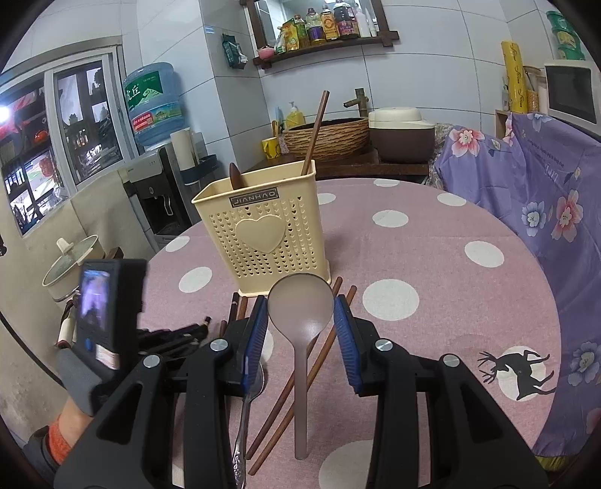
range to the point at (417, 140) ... 61.3 cm
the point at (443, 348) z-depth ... 18.6 cm
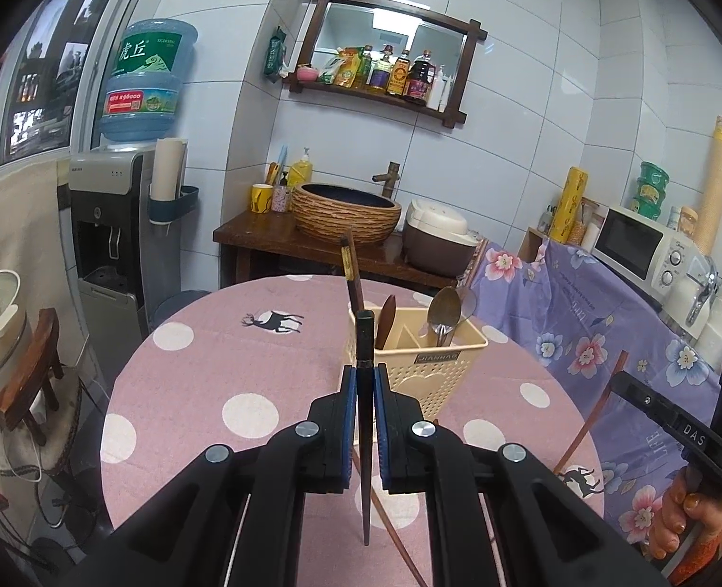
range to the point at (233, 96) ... 68.0 cm
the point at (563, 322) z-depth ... 89.8 cm
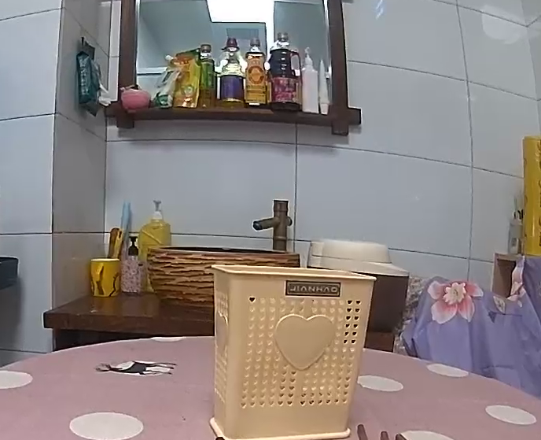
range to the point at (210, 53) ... 144.5 cm
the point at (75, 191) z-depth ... 121.7 cm
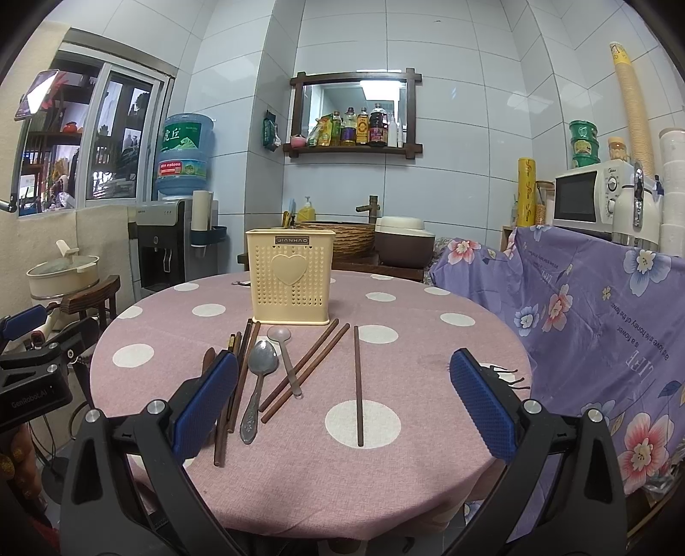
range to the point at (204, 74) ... 100.6 cm
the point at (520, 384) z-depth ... 25.6 cm
